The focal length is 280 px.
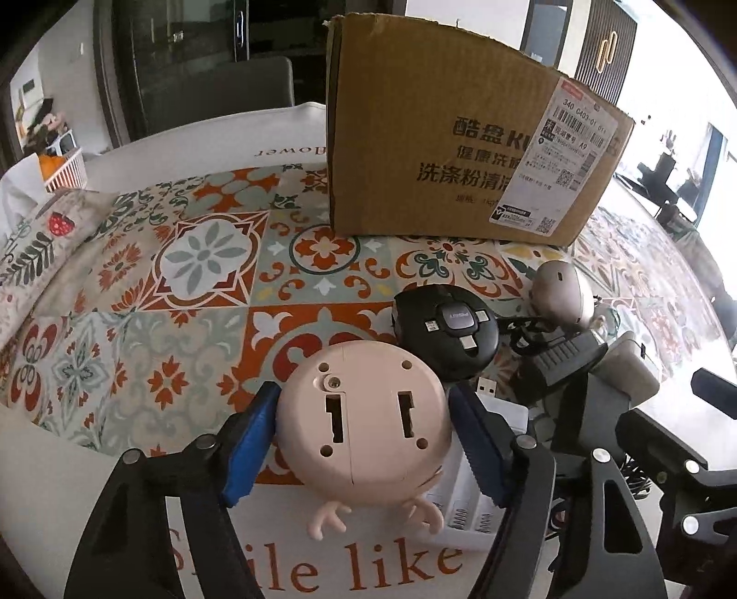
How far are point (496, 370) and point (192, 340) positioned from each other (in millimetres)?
180

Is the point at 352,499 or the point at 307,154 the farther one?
the point at 307,154

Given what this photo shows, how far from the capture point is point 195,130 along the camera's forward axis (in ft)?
1.23

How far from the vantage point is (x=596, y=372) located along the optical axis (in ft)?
0.44

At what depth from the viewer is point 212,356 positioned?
14.2 cm

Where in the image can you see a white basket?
(65, 171)

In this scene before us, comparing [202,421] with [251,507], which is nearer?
[251,507]

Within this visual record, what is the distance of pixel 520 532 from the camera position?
0.132 feet

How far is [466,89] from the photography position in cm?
11.0

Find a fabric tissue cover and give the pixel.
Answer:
[42, 240]

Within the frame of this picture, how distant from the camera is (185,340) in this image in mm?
145

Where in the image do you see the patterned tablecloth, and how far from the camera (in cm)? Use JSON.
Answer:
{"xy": [184, 286], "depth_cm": 16.8}

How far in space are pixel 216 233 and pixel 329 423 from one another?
0.599 ft

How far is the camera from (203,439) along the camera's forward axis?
7.2 centimetres

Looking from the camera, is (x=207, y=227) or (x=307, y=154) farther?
(x=307, y=154)

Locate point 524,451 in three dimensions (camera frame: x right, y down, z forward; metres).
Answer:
(0.047, 0.040, 0.066)

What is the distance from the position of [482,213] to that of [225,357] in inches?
7.63

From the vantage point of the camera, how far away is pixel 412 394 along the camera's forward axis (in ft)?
0.34

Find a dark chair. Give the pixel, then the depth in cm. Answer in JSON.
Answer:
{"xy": [240, 88], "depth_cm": 42.2}

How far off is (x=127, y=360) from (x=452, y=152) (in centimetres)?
24.0

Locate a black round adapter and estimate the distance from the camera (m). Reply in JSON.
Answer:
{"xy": [447, 332], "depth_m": 0.132}

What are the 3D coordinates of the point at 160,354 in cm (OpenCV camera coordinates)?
(-12.5, 2.5, 13.8)
